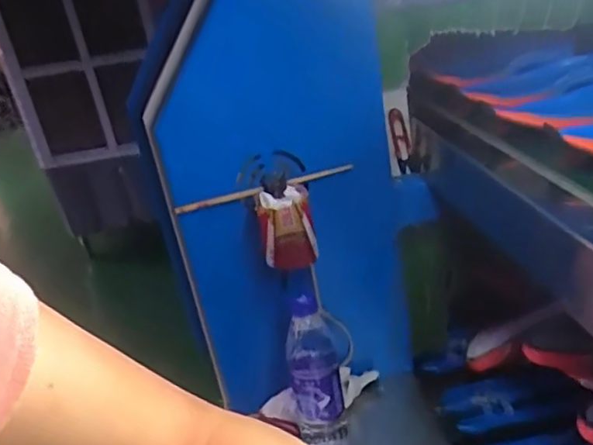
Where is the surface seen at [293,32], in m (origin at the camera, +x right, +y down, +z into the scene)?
(-0.004, -0.255, 0.828)

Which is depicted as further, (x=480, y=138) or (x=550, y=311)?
(x=550, y=311)

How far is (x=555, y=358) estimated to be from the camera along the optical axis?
77.3 cm

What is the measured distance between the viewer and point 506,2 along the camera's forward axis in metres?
0.743

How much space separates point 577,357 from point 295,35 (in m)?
0.567

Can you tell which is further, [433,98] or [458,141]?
[433,98]

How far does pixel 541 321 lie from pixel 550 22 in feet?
1.403

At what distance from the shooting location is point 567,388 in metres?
0.856

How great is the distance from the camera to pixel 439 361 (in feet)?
3.198

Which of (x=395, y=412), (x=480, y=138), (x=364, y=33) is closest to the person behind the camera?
(x=480, y=138)

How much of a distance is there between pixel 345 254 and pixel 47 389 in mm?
685

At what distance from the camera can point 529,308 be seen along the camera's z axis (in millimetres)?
925

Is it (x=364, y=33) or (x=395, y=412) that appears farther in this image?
(x=395, y=412)

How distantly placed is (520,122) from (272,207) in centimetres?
29.3

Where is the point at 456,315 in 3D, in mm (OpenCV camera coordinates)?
(259, 150, 978)

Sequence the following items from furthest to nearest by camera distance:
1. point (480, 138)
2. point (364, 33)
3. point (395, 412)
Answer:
1. point (395, 412)
2. point (364, 33)
3. point (480, 138)

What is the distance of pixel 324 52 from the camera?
82.5 cm

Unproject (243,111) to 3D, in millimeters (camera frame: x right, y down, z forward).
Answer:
(-84, -179, 995)

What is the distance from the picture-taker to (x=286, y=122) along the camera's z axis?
3.128 feet

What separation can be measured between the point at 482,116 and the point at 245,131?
44.9cm

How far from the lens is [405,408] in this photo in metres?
0.886

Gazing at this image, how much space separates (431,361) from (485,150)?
43.2cm

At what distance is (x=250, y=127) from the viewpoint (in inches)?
39.87
